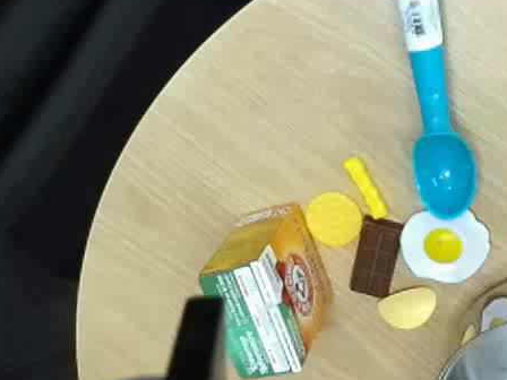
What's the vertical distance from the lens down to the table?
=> 24.1 inches
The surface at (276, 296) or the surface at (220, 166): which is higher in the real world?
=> the surface at (276, 296)
